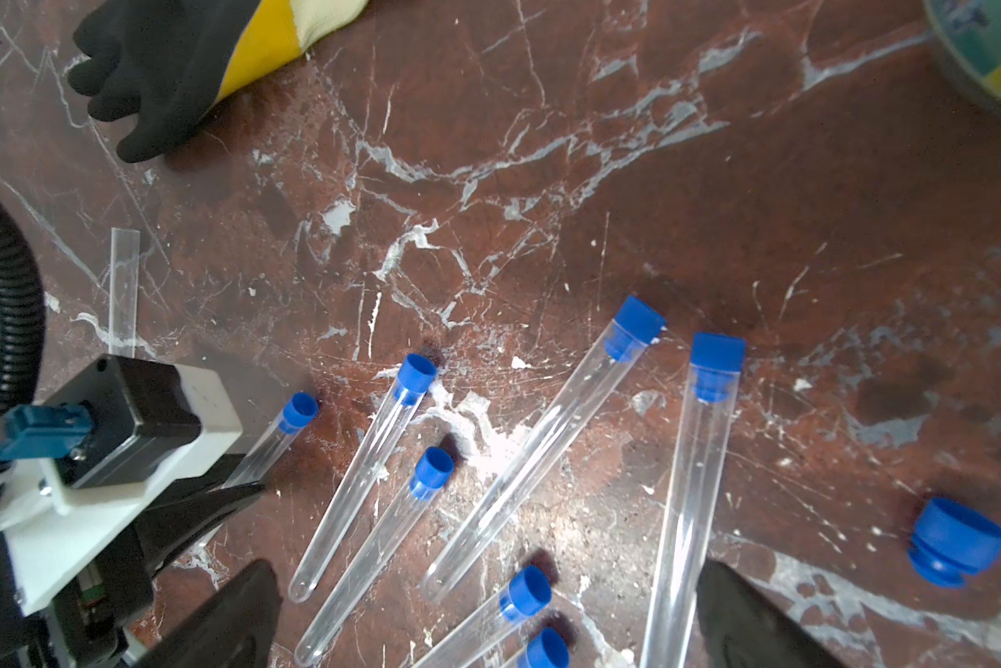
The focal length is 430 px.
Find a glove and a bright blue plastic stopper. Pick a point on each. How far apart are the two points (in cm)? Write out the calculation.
Glove: at (200, 21), depth ≈ 22.7 cm
Bright blue plastic stopper: at (638, 321), depth ≈ 14.7 cm
Offset in the image plane ≈ 25.5 cm
Depth offset = 22.7 - 14.7 = 8.0 cm
Distance = √(offset in the image plane² + depth offset²) = √(25.5² + 8.0²) = 26.7 cm
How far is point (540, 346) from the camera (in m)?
0.177
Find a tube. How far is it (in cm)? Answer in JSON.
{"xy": [718, 352], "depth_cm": 13.8}
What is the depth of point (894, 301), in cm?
12.8
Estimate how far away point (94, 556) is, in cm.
16.6
